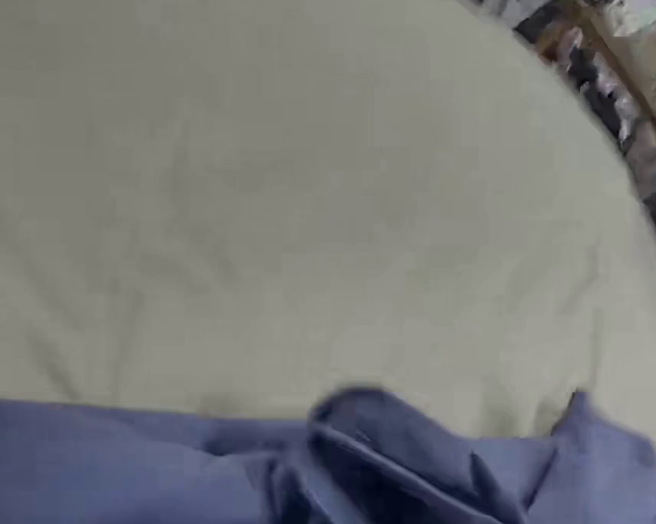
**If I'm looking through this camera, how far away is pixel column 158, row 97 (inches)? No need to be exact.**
8 in

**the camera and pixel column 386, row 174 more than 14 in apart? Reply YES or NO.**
NO

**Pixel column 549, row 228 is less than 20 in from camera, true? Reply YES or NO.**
YES

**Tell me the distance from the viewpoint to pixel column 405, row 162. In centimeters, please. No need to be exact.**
31 cm

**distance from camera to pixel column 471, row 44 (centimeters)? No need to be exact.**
58 cm

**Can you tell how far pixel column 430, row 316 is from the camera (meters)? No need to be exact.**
0.25 m

